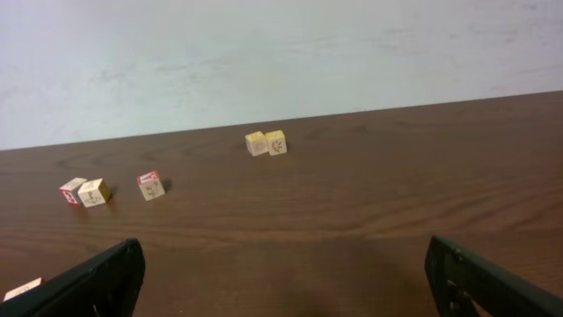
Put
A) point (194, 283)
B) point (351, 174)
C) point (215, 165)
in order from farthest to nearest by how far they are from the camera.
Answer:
point (215, 165) > point (351, 174) > point (194, 283)

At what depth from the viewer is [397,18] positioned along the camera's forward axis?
49.7 cm

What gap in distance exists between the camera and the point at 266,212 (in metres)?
0.368

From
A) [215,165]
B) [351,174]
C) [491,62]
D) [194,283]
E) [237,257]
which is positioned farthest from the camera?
[491,62]

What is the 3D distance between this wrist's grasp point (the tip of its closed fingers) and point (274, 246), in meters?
0.234

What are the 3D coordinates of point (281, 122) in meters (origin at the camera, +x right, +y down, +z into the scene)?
(0.004, -0.072, 0.599)

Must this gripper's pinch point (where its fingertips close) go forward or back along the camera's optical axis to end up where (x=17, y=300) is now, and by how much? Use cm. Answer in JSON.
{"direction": "back", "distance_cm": 3.7}

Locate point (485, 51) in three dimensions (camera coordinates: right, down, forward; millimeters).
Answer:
(375, -192, 514)

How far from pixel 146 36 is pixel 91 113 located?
0.757 feet

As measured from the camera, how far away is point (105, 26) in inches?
21.33

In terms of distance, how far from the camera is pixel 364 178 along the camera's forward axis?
15.74 inches

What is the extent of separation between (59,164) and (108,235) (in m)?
0.327

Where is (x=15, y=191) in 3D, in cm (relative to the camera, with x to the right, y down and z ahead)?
(-47.8, 6.2, 51.3)

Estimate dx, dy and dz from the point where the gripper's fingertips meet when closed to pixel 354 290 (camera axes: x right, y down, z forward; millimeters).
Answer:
(70, 87, 166)

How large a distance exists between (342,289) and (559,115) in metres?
0.490

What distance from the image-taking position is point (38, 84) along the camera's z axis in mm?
610

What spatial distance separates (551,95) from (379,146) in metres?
0.368

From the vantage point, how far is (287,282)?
0.278 metres

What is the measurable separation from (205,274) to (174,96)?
416mm

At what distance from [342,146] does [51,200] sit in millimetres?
494

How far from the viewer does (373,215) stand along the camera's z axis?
33.7cm

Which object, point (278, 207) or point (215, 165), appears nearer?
point (278, 207)

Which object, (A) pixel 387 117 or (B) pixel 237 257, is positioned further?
(A) pixel 387 117

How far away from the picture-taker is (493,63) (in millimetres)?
524

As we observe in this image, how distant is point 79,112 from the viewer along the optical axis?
63.6 centimetres

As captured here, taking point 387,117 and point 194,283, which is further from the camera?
point 387,117

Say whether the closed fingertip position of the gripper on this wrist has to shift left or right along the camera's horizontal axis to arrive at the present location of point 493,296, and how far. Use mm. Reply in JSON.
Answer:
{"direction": "right", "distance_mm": 50}
